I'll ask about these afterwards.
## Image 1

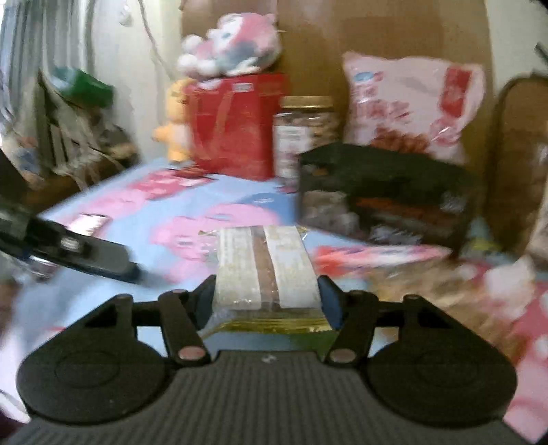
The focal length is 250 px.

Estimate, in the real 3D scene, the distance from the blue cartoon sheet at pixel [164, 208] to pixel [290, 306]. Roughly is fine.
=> Roughly 32 centimeters.
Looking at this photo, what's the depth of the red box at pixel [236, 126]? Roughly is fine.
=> Roughly 43 centimeters.
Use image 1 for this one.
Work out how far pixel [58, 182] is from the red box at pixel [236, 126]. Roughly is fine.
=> Roughly 62 centimeters.
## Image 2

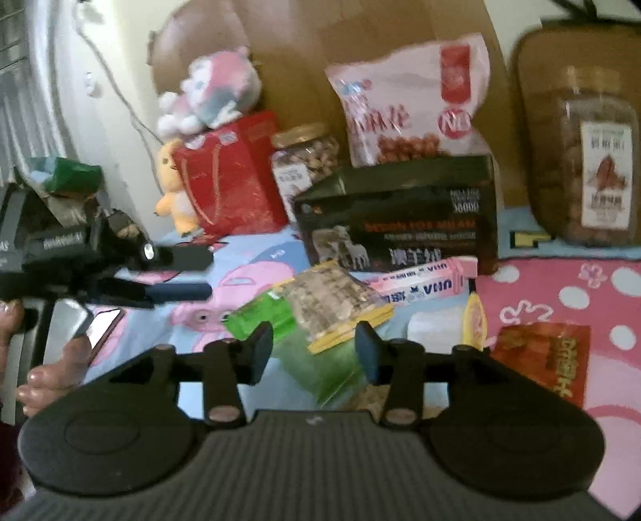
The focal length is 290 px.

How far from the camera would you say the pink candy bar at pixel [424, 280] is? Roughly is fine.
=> Roughly 22 centimeters.
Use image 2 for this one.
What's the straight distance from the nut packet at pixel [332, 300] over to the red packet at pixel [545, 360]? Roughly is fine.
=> Roughly 15 centimeters.
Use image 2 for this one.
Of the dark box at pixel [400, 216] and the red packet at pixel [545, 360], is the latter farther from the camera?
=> Nope.
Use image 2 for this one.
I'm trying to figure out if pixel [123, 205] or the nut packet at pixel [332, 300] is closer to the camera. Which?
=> The nut packet at pixel [332, 300].
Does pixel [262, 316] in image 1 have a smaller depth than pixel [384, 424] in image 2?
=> Nope.
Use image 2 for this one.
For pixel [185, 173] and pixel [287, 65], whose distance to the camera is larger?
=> Pixel [185, 173].
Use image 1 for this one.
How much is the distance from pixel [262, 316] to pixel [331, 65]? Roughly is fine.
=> Roughly 45 centimeters.
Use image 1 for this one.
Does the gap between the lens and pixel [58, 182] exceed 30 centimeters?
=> Yep.
